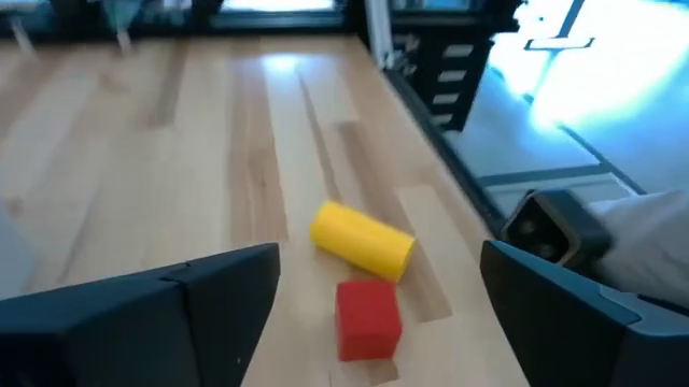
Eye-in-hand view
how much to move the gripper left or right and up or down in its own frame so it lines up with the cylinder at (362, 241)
2 mm left; 39 mm down

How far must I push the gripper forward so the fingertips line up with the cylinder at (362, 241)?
87 mm

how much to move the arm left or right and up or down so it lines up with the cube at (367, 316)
1 mm left; 55 mm down

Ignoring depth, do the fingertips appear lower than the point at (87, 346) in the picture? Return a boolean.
false

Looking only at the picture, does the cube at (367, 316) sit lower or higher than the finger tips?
lower

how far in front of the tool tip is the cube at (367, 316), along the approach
40 mm

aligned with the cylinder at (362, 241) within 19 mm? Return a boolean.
false

